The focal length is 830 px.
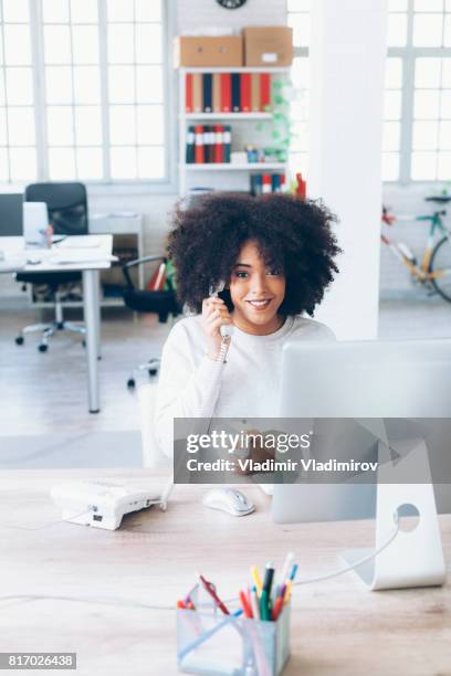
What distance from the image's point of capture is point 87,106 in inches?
285

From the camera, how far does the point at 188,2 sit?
6875 mm

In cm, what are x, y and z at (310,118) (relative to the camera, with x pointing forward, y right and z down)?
(389, 40, -103)

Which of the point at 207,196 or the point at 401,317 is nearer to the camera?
the point at 207,196

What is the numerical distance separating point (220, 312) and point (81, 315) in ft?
16.5

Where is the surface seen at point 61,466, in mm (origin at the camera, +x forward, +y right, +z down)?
(3793, -755, 592)

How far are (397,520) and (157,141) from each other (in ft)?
21.1

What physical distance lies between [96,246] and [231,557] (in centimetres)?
428

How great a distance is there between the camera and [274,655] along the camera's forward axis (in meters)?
1.02

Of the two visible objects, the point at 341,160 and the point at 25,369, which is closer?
the point at 341,160

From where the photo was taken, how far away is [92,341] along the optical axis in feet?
14.7

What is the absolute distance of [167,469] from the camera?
1.79 m

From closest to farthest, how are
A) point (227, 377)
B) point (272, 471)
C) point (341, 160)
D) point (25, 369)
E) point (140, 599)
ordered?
point (140, 599) < point (272, 471) < point (227, 377) < point (341, 160) < point (25, 369)

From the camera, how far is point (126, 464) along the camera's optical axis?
3.79 m

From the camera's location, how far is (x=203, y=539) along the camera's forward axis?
1434mm

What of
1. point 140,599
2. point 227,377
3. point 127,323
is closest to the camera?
point 140,599

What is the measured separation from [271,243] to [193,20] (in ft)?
17.7

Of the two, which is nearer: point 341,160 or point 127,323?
point 341,160

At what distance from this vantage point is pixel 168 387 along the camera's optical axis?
6.64ft

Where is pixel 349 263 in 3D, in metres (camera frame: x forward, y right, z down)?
(3.85, 0.58, -0.35)

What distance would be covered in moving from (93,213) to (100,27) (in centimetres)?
158

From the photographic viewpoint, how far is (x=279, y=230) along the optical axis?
2080mm

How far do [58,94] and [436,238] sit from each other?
11.7 feet
